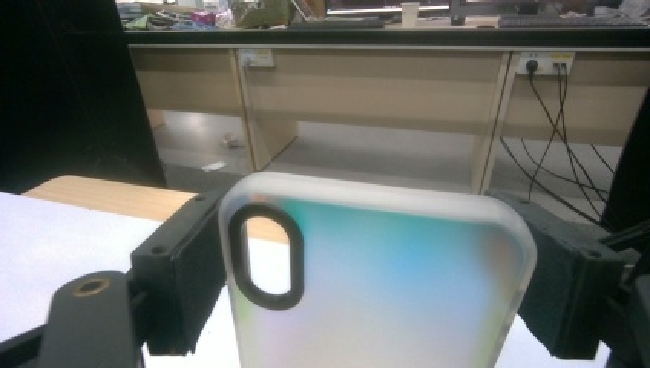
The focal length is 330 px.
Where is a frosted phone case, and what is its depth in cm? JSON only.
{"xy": [414, 258], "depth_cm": 7.4}
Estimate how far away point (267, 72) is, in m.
1.573
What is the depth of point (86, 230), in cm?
42.3
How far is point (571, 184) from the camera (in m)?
1.549
